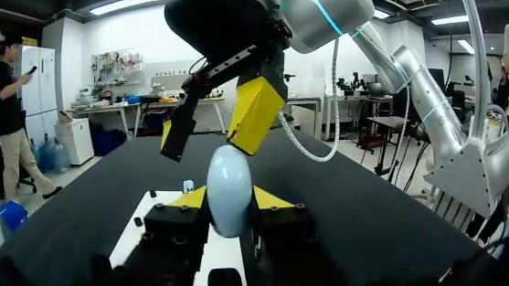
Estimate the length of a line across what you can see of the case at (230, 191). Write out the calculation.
Real span ~ 2.3 cm
Opposite edges: (206, 191), (251, 191)
Apparent span = 251 - 206 = 45 px
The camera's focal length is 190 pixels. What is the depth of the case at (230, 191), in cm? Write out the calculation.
Depth = focal length * real span / apparent span = 190 * 2.3 / 45 = 9.7 cm
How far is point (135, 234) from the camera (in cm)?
20.1
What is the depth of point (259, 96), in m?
0.104
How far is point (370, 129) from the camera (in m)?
2.715
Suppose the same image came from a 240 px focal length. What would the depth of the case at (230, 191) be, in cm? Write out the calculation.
Depth = focal length * real span / apparent span = 240 * 2.3 / 45 = 12.3 cm
